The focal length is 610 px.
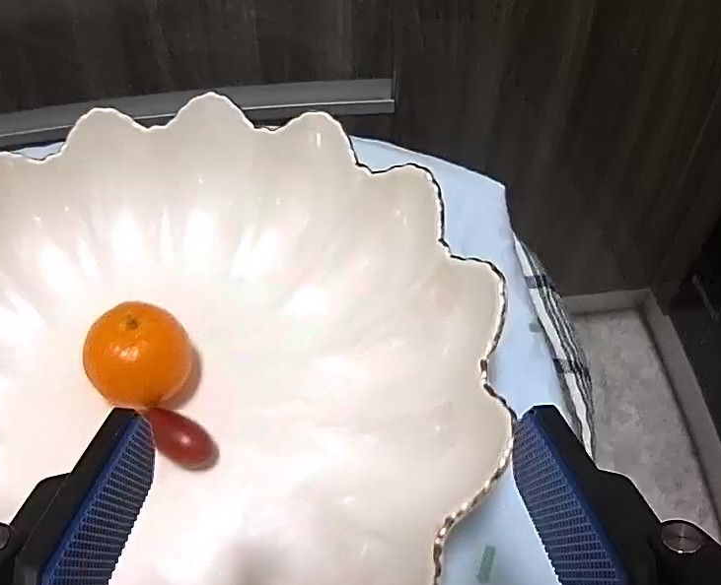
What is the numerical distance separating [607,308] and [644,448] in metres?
0.214

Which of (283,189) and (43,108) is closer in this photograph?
(283,189)

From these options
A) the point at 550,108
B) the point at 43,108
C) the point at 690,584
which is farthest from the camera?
the point at 550,108

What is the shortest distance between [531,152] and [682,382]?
0.413 m

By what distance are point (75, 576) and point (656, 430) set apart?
85.2 cm

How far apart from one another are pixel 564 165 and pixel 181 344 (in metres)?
0.495

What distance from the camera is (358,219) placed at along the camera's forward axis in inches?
10.74

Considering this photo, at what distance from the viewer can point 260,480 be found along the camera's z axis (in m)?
0.235

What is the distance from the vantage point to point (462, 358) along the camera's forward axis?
22.0 cm

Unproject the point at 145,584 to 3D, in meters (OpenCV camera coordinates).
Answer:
(-0.081, 0.114, 0.204)

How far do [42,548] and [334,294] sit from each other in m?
0.211

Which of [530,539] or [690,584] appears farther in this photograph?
[530,539]

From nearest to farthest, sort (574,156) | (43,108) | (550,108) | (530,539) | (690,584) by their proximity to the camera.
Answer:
1. (690,584)
2. (530,539)
3. (43,108)
4. (550,108)
5. (574,156)

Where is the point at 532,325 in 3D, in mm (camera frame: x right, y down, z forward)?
(80, 16, 278)

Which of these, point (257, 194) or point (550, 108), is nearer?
point (257, 194)

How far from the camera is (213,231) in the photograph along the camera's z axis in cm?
29.9

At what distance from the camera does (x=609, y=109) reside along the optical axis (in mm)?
559

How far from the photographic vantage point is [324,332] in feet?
0.904

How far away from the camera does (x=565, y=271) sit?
2.490 feet

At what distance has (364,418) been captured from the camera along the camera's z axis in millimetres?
249

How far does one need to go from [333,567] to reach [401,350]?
0.304 ft

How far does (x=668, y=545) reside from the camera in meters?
0.073

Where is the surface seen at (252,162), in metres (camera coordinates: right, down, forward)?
(-0.053, -0.064, 0.293)
